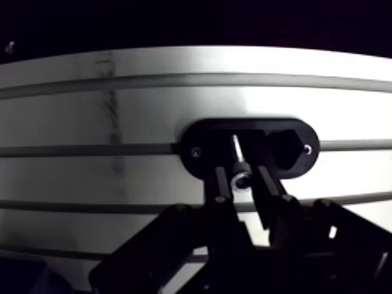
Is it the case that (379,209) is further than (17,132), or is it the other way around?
(379,209)

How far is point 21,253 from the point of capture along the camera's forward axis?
9.75 inches

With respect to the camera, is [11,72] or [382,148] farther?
[382,148]

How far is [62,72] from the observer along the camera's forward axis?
20.1 centimetres

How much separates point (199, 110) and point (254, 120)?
3.9cm

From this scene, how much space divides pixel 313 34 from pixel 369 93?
2.64 inches

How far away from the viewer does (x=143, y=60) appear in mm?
202

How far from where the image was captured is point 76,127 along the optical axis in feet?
0.70

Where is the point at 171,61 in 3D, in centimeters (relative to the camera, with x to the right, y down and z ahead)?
(-1.7, -5.9, 20.3)

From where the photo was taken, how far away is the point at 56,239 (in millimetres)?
242

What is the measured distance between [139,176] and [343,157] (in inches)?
6.49

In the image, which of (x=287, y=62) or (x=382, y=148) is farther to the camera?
(x=382, y=148)

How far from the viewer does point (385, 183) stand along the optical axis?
0.23 meters

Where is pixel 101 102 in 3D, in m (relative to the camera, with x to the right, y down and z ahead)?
(-0.068, -0.032, 0.209)

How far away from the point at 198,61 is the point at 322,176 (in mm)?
134

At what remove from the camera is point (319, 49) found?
203mm

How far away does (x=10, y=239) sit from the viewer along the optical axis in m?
0.24

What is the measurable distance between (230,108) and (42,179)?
0.531ft

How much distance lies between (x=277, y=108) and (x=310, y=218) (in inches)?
4.55

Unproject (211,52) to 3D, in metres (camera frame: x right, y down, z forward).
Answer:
(0.011, -0.066, 0.202)

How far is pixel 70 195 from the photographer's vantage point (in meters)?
0.23
